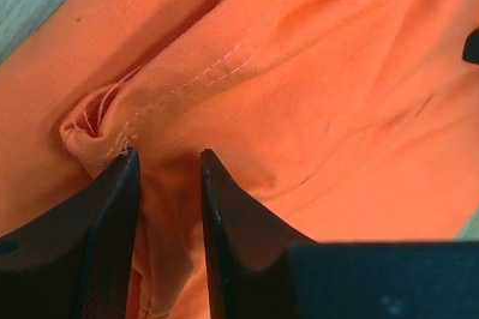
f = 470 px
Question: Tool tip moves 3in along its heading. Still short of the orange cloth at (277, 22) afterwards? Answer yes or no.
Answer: no

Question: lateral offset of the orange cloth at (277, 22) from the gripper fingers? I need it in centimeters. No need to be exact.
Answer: 3 to the right

